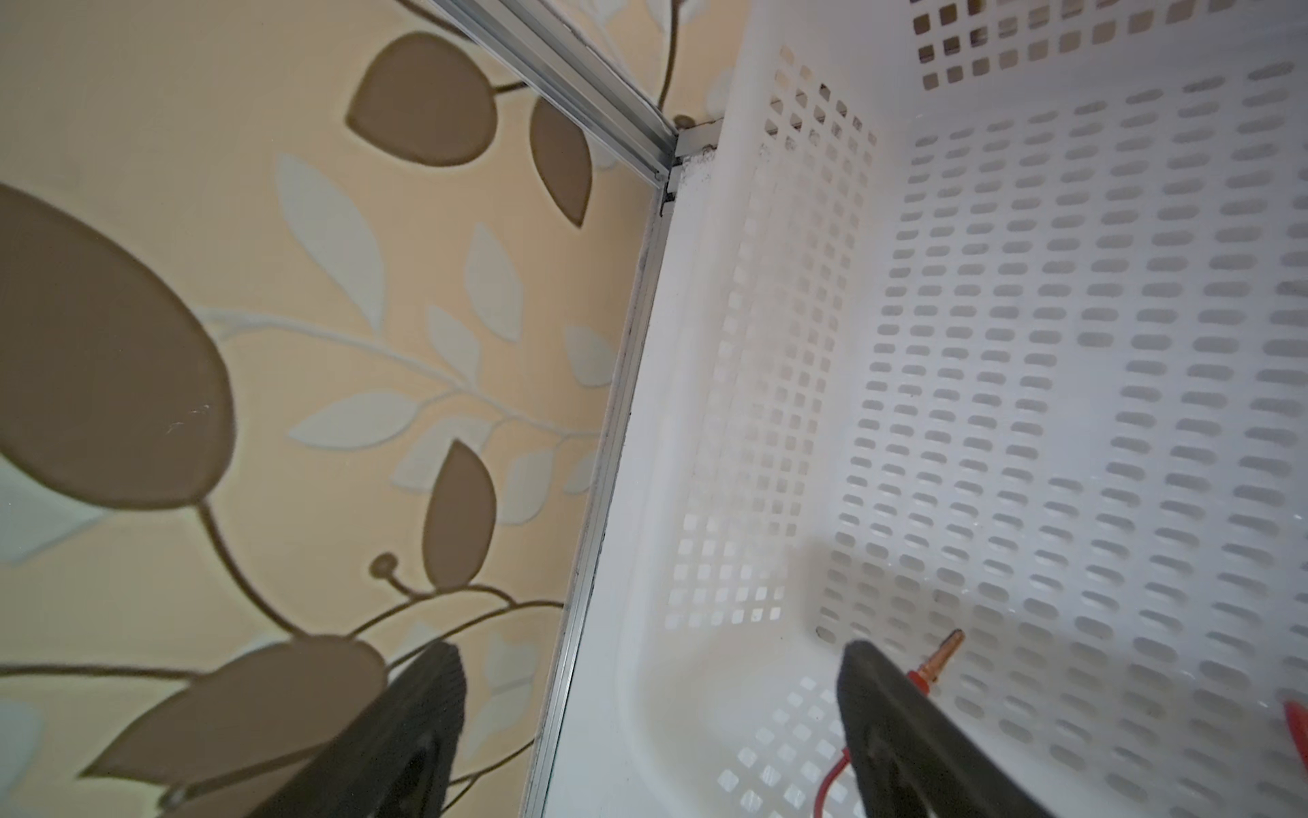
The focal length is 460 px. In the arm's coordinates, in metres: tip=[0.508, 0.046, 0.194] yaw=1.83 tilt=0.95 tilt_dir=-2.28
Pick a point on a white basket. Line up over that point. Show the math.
White basket: pixel (969, 413)
Where the gripper would land: (869, 596)
Error right in the picture ≈ 0.056 m
Error up in the picture ≈ 0.077 m
Picture right, in the arm's axes = (cos(yaw), sin(yaw)) = (cos(1.83), sin(1.83)) = (-0.256, 0.967)
Picture up, in the arm's axes = (-sin(yaw), cos(yaw)) = (-0.967, -0.256)
Move = error right × picture right + error up × picture up = 0.056 × (-0.256, 0.967) + 0.077 × (-0.967, -0.256) = (-0.089, 0.034) m
New position = tip + move = (0.508, 0.046) + (-0.089, 0.034) = (0.419, 0.080) m
Distance to move = √((-0.089)² + 0.034²) = 0.095 m
Lined up already (within 0.02 m)? 0.095 ≥ 0.02, so no
